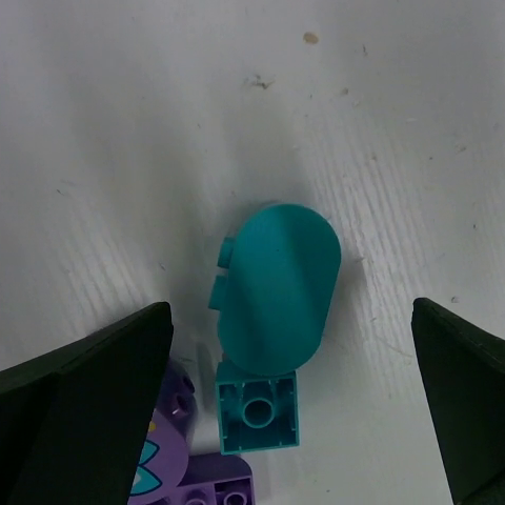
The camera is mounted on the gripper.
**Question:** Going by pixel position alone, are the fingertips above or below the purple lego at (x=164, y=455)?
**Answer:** above

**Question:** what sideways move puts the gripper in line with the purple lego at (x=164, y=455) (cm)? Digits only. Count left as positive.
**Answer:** 4.7

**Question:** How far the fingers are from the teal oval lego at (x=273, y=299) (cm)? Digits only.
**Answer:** 0.8

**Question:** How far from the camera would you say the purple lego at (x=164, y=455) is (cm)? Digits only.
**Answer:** 15.1

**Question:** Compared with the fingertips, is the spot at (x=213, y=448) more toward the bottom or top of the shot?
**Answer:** bottom

